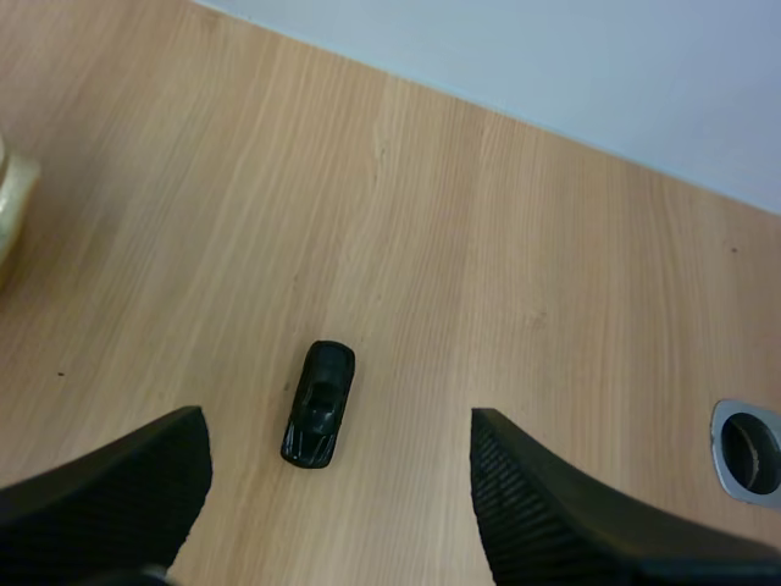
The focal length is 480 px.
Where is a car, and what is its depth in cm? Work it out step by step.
Location: (319, 404)
Edges: (302, 468), (335, 342)
Size in pixels = sqrt((335 - 302)^2 + (468 - 342)^2) = 130 px
Physical size: about 6.7 cm
Depth = focal length * physical size / size in pixels = 480 * 6.7 / 130 = 24.7 cm
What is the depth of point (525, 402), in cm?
30.3
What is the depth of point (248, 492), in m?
0.244
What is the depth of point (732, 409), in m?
0.342
